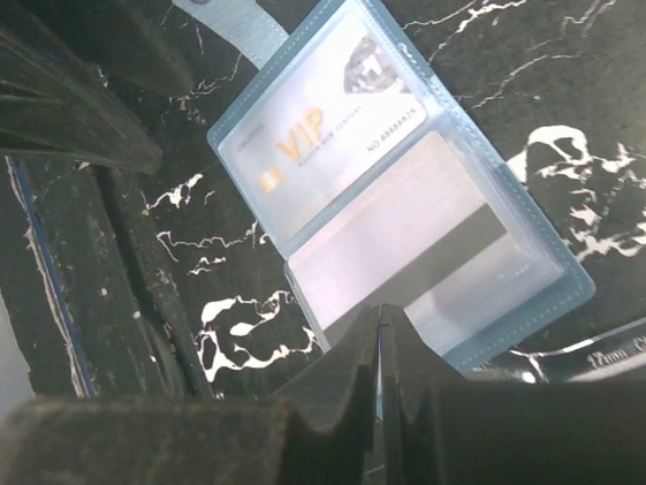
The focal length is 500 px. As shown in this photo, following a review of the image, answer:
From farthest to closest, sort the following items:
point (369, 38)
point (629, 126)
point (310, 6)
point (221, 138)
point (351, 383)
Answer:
1. point (221, 138)
2. point (310, 6)
3. point (369, 38)
4. point (629, 126)
5. point (351, 383)

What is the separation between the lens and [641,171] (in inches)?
6.23

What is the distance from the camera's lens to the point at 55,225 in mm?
334

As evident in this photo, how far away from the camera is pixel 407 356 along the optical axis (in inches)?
3.79

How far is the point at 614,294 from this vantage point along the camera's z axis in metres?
0.166

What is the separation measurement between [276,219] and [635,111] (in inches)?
5.82

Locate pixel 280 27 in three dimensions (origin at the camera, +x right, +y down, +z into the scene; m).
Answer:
(-0.018, -0.096, 0.227)

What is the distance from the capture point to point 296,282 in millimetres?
216

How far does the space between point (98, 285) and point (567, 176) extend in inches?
10.72

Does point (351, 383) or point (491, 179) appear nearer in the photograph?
point (351, 383)

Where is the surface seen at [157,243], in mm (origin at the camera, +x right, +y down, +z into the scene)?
(-91, 1, 290)

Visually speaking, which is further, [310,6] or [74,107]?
[310,6]

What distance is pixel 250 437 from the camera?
1.28 inches

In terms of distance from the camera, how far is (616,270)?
0.540 feet

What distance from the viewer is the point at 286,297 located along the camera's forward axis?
243mm

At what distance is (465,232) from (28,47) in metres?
0.142

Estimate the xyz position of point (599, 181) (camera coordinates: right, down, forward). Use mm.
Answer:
(98, -22, 166)

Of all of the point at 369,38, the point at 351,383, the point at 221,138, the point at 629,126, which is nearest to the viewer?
the point at 351,383

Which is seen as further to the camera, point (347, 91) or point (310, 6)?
point (310, 6)

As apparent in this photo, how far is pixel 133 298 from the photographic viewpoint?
30.7 centimetres

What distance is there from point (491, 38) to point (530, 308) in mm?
102

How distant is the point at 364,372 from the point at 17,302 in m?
0.342
